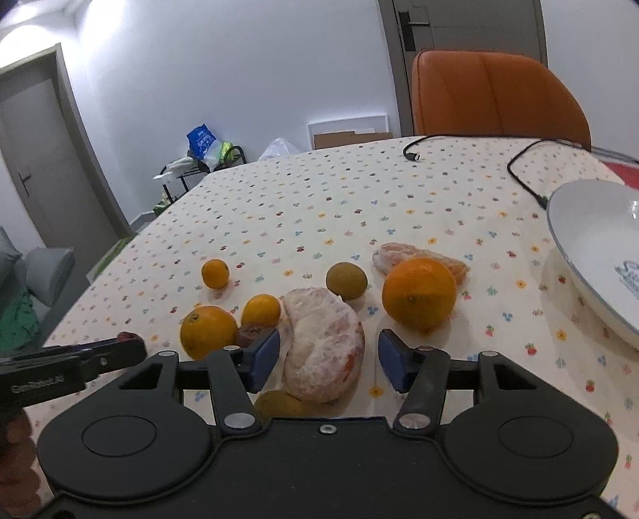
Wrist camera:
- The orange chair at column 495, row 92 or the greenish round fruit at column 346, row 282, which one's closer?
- the greenish round fruit
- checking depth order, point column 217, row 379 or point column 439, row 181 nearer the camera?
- point column 217, row 379
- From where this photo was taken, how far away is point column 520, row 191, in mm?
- 263 mm
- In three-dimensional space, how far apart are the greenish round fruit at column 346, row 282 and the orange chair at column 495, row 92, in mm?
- 609 mm
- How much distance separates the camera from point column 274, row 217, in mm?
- 320 mm
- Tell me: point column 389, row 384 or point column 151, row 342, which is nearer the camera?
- point column 389, row 384
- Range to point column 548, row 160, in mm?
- 313 mm
